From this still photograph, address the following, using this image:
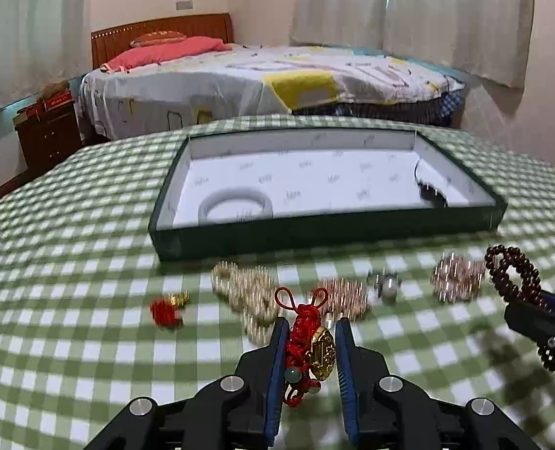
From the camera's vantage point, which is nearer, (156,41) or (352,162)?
(352,162)

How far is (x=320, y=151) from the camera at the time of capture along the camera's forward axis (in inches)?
15.40

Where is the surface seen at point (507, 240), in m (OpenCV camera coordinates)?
(0.232, 0.010, 0.239)

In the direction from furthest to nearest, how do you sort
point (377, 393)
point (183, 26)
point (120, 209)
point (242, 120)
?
point (183, 26)
point (242, 120)
point (120, 209)
point (377, 393)

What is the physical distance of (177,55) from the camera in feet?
5.71

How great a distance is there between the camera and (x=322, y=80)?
65.6 cm

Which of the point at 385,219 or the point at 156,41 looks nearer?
the point at 385,219

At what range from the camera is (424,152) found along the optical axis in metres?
0.38

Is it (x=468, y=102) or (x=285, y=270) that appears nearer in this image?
(x=285, y=270)

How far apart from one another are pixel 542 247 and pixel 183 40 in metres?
2.37

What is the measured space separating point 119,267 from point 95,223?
0.09 meters

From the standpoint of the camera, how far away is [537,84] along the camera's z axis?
1.01m

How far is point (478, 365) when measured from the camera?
0.456ft

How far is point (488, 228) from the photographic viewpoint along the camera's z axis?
247 millimetres

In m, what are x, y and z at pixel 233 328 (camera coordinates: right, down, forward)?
(-0.028, 0.063, 0.176)

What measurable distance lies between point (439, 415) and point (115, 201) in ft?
1.15

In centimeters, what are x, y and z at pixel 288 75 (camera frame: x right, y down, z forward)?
(1.5, -33.3, 60.8)

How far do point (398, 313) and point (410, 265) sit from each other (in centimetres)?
5.1

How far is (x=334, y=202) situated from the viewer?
28.9cm

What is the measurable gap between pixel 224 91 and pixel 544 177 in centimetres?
71.3

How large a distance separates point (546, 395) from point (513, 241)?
0.582ft

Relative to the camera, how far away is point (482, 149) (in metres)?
0.47

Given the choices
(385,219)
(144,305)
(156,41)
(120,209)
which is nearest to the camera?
(144,305)
